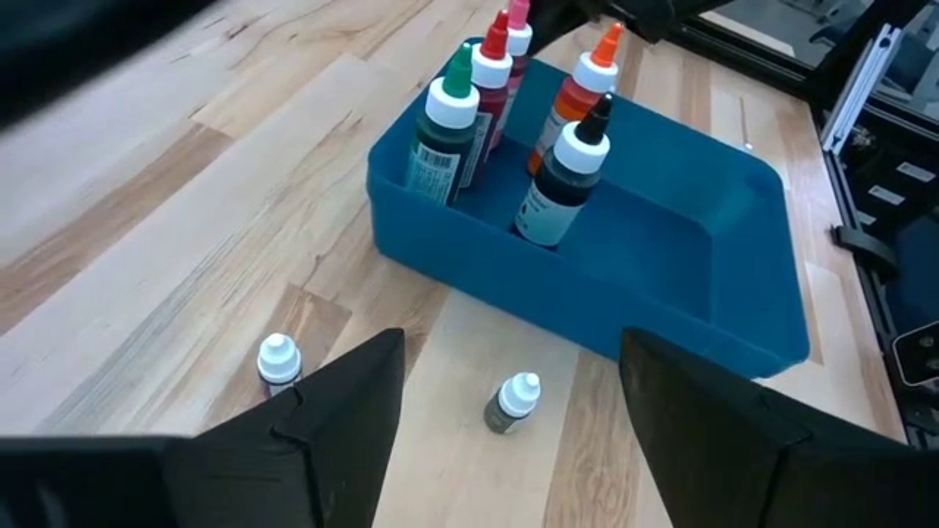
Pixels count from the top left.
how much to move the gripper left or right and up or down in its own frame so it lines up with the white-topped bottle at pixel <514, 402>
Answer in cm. 1 to the right; 8 down
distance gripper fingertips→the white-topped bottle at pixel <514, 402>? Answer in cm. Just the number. 13
